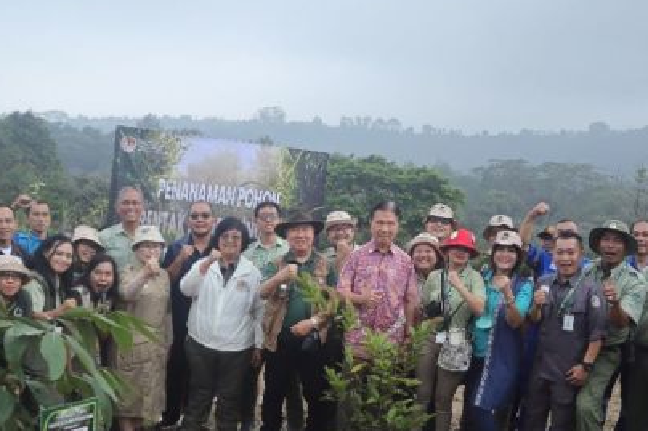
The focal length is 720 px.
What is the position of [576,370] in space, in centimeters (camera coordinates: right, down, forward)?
(173, 107, 492)

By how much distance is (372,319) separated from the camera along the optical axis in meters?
5.35

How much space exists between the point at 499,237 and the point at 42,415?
334cm

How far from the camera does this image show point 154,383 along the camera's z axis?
17.6 feet

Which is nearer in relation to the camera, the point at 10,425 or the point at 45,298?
the point at 10,425

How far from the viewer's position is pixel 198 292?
5.51m

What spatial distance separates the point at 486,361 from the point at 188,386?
2.43m

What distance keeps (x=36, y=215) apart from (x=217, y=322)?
6.74ft

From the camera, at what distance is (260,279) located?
562 cm

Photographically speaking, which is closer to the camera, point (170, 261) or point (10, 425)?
point (10, 425)

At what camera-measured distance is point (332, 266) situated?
5826 mm

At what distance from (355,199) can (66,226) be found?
12.1 m

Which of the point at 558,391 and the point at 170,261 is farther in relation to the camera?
the point at 170,261

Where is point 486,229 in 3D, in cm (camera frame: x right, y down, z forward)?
(136, 13, 601)

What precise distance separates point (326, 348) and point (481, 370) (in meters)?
1.16

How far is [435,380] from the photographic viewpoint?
17.8 ft

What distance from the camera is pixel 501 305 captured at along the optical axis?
5207mm

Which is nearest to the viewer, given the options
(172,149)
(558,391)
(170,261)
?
(558,391)

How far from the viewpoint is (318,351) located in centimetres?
542

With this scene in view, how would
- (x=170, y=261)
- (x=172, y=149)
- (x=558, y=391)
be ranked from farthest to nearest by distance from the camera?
(x=172, y=149)
(x=170, y=261)
(x=558, y=391)

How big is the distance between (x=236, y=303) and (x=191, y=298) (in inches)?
21.5

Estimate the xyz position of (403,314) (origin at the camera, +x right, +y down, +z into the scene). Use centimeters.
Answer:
(59, 75, 536)

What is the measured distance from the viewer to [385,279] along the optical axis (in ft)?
17.6
